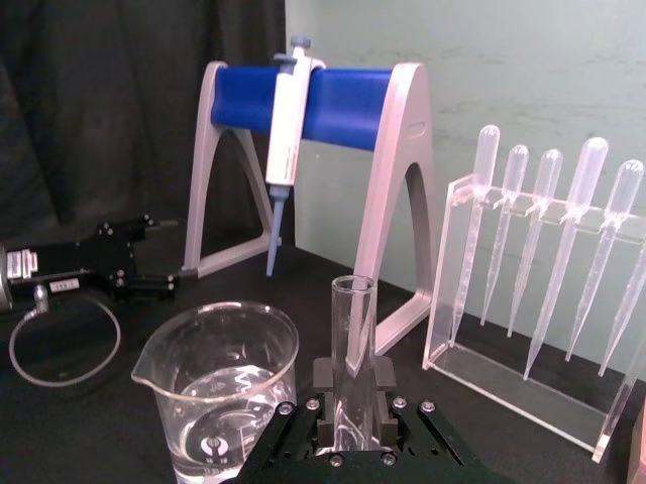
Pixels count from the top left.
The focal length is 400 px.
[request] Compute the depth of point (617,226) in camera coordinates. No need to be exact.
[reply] about 26 cm
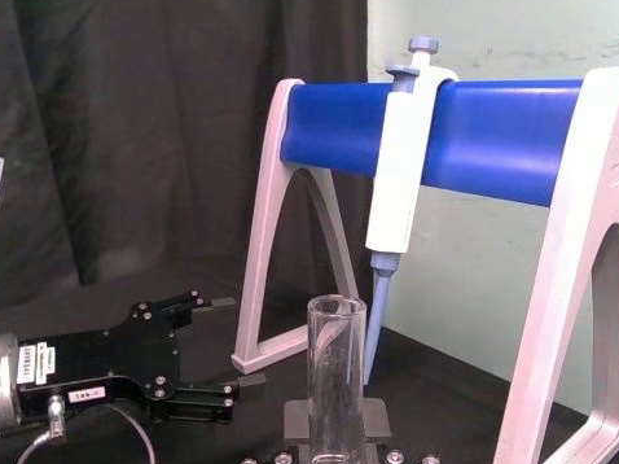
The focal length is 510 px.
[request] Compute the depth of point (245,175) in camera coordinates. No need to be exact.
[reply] about 83 cm
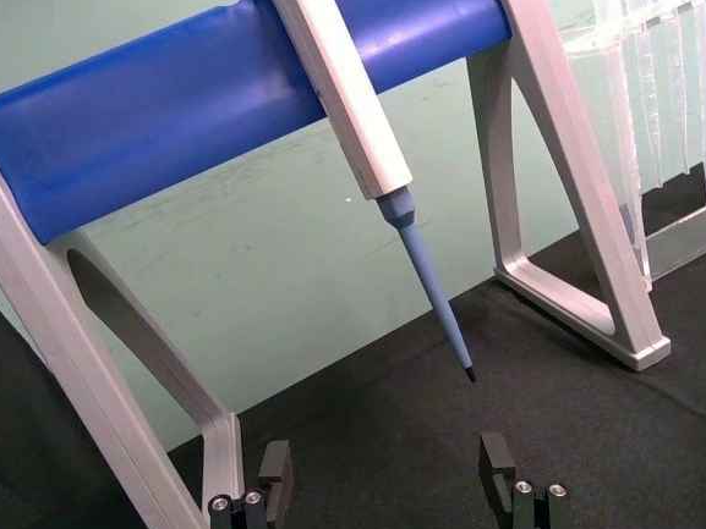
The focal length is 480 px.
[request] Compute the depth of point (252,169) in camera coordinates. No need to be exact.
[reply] about 65 cm
